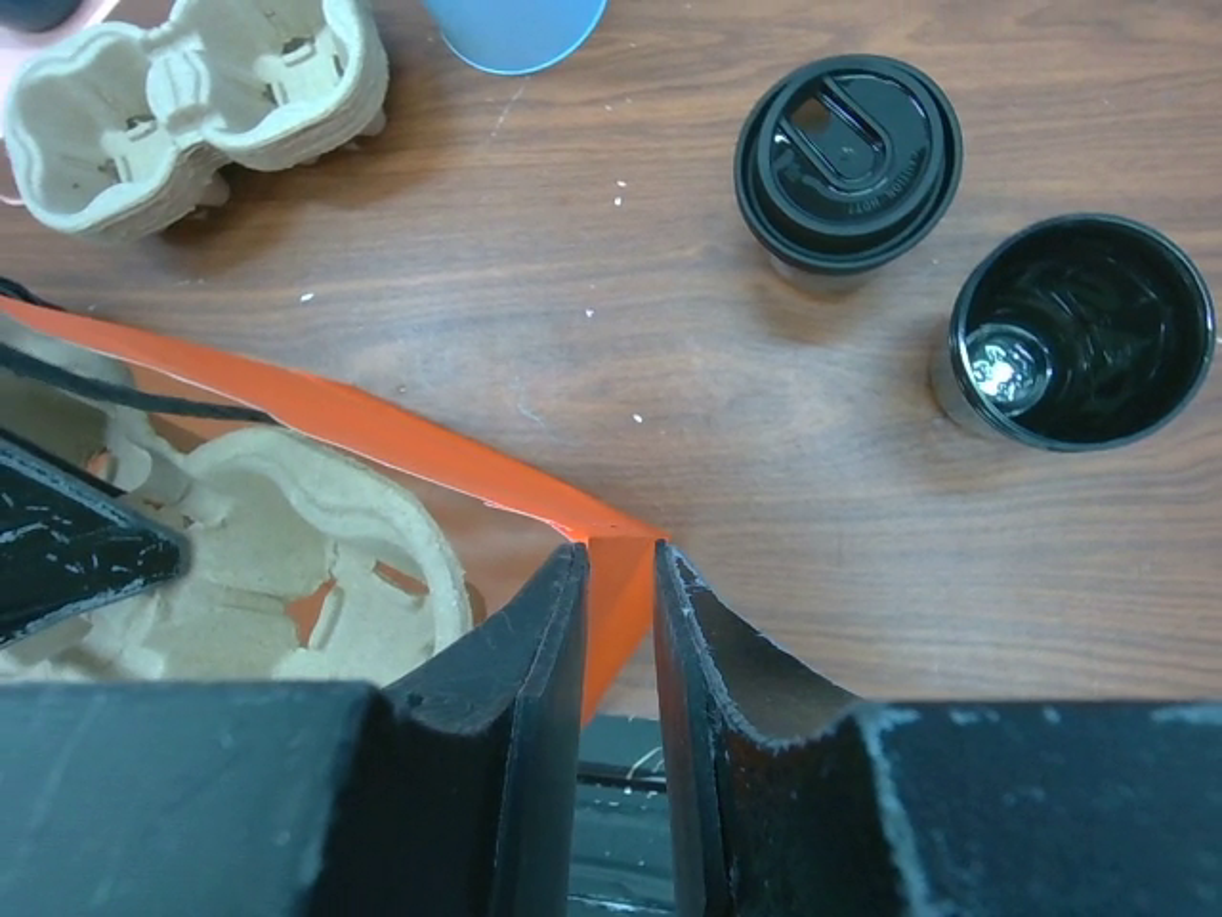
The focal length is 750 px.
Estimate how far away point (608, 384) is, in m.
0.416
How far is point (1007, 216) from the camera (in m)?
0.383
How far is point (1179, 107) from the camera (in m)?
0.371
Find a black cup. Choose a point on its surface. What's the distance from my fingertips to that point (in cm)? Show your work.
Where the fingertips would meet: pixel (619, 561), depth ≈ 14.9 cm
Black cup: pixel (850, 148), depth ≈ 29.5 cm
Forward = object depth - fingertip depth = 29.5 - 14.9 = 14.6 cm
Right of the fingertips ≈ 9.0 cm
Down from the fingertips ≈ -14.5 cm
Straight-line distance = √(forward² + right² + down²) = √(14.6² + 9.0² + (-14.5)²) = 22.5 cm
